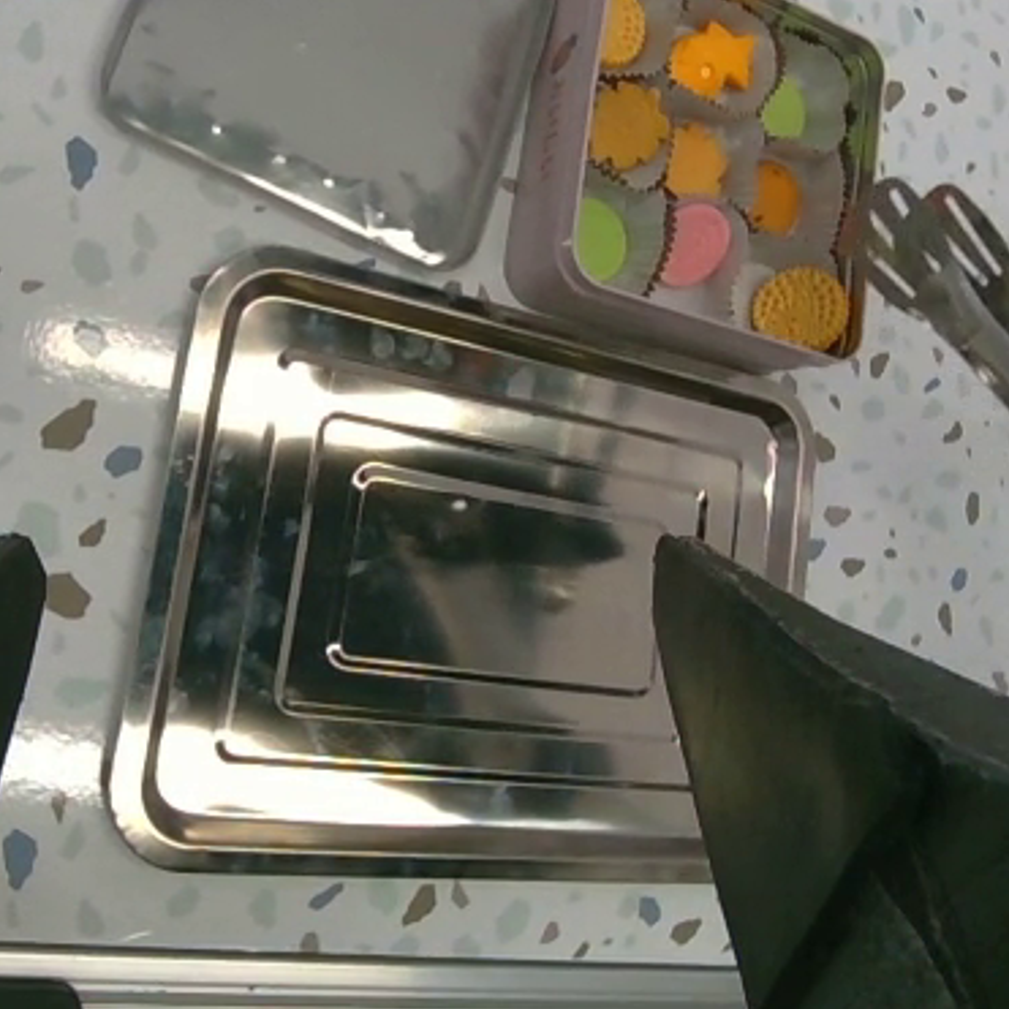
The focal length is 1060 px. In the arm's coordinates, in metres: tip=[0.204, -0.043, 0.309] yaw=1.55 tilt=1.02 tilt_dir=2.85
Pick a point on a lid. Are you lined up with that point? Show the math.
Lid: at (333, 31)
Where the gripper would land if it went straight down: (62, 523)
Offset right in the image ≈ 0.109 m
Offset up in the image ≈ 0.225 m
Image right, in the arm's axes = (cos(yaw), sin(yaw)) = (cos(1.55), sin(1.55)) = (0.021, 1.000)
Image up, in the arm's axes = (-sin(yaw), cos(yaw)) = (-1.000, 0.021)
Move = offset right × image right + offset up × image up = 0.109 × (0.021, 1.000) + 0.225 × (-1.000, 0.021) = (-0.223, 0.114) m
Target = tip + move = (0.204, -0.043) + (-0.223, 0.114) = (-0.019, 0.071) m
Length of the move = √((-0.223)² + 0.114²) = 0.250 m
Lined up (within 0.02 m)? 0.250 ≥ 0.02, so no
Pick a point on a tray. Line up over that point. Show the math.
Tray: at (398, 664)
Where the gripper would land if it went straight down: (62, 523)
Offset right in the image ≈ 0.146 m
Offset up in the image ≈ -0.062 m
Image right, in the arm's axes = (cos(yaw), sin(yaw)) = (cos(1.55), sin(1.55)) = (0.021, 1.000)
Image up, in the arm's axes = (-sin(yaw), cos(yaw)) = (-1.000, 0.021)
Move = offset right × image right + offset up × image up = 0.146 × (0.021, 1.000) + (-0.062) × (-1.000, 0.021) = (0.065, 0.145) m
Target = tip + move = (0.204, -0.043) + (0.065, 0.145) = (0.269, 0.102) m
Length of the move = √(0.065² + 0.145²) = 0.159 m
Lined up before moving (within 0.02 m)? 0.159 ≥ 0.02, so no
